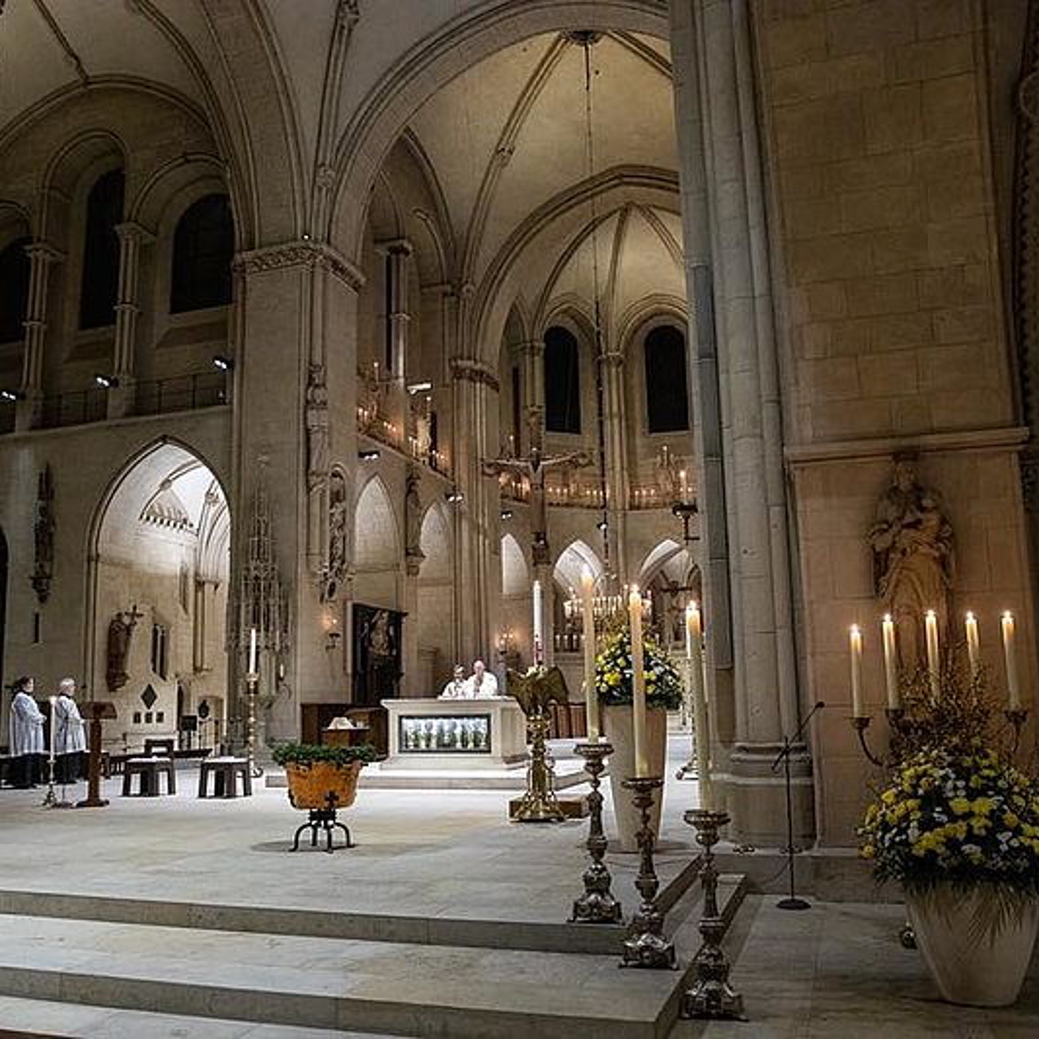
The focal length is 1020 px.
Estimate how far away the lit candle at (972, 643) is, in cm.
577.3
